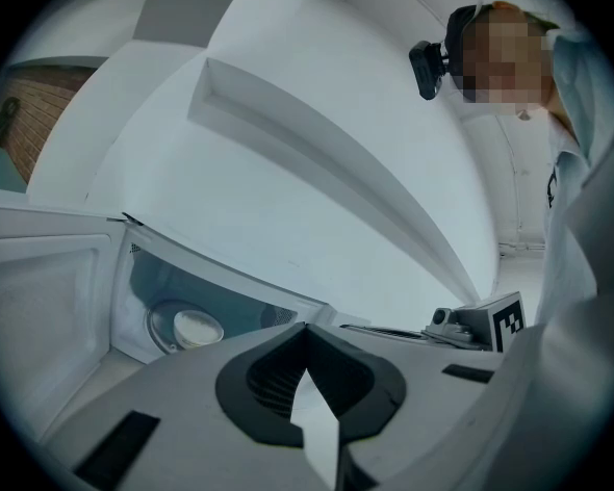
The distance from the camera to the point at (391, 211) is 0.716 m.
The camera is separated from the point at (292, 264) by 0.537 m.
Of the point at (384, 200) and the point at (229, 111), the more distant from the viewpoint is the point at (384, 200).
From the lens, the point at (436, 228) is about 0.665 m away.
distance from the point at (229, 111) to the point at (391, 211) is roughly 0.810 m
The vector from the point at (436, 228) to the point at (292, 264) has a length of 0.737 m.
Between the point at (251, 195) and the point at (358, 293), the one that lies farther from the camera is the point at (358, 293).
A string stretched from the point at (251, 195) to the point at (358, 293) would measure 0.588 m.
